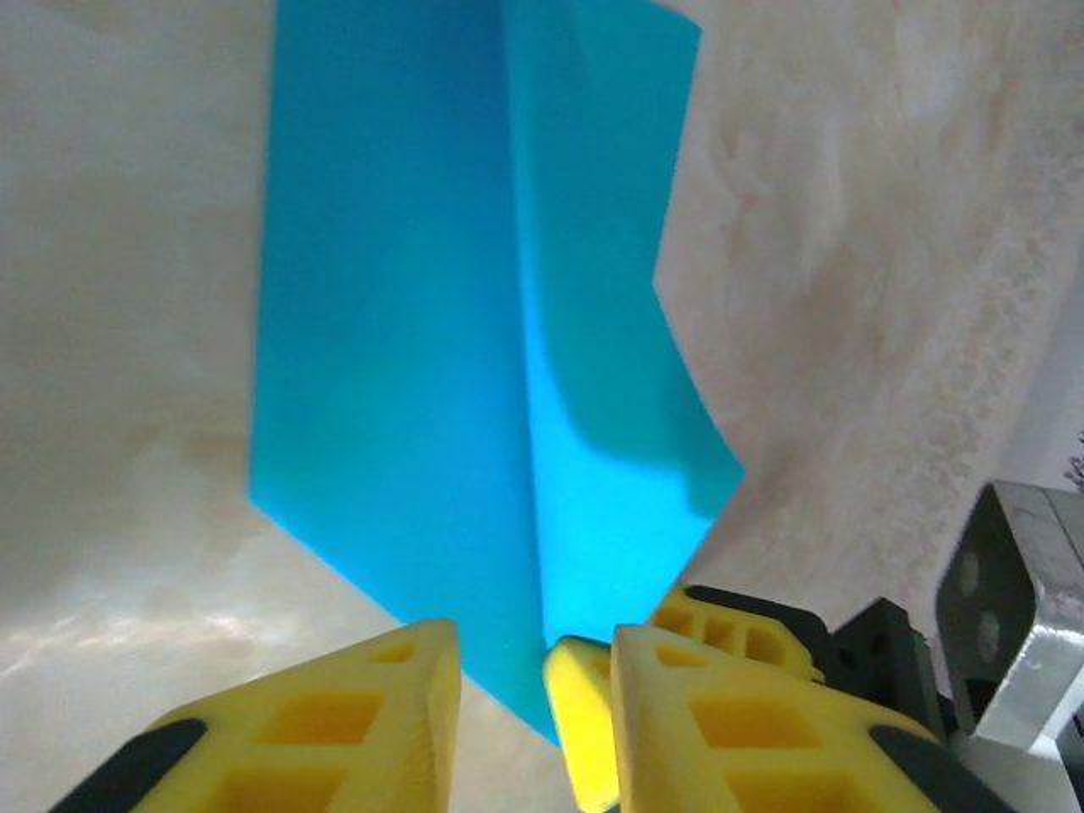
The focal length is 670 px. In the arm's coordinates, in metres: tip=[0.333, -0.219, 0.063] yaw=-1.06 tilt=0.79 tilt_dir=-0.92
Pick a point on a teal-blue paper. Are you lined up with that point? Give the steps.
Teal-blue paper: at (483, 432)
Spot straight below the gripper: (356, 529)
Error right in the picture ≈ 0.031 m
Error up in the picture ≈ 0.012 m
Picture right, in the arm's axes = (cos(yaw), sin(yaw)) = (cos(-1.06), sin(-1.06)) = (0.489, -0.872)
Picture up, in the arm's axes = (-sin(yaw), cos(yaw)) = (0.872, 0.489)
Move = error right × picture right + error up × picture up = 0.031 × (0.489, -0.872) + 0.012 × (0.872, 0.489) = (0.026, -0.021) m
Target = tip + move = (0.333, -0.219) + (0.026, -0.021) = (0.359, -0.240) m
Length of the move = √(0.026² + (-0.021)²) = 0.033 m
Lined up (within 0.02 m)? 0.033 ≥ 0.02, so no
